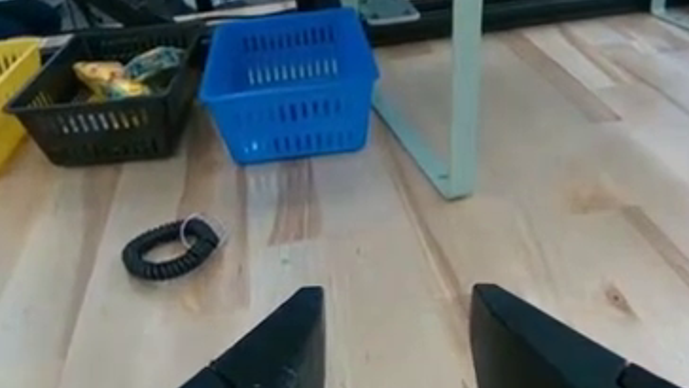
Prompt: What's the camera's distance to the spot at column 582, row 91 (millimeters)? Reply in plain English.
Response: The z-distance from the camera to the spot at column 582, row 91 is 468 mm.

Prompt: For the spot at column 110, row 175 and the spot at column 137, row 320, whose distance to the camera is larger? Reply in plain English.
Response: Between the spot at column 110, row 175 and the spot at column 137, row 320, the more distant from the lens is the spot at column 110, row 175.

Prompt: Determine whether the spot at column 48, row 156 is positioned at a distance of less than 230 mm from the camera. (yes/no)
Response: No

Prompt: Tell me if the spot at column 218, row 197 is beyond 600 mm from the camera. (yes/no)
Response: No

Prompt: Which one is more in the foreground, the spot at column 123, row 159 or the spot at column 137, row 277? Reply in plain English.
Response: Between the spot at column 137, row 277 and the spot at column 123, row 159, the nearer to the camera turns out to be the spot at column 137, row 277.

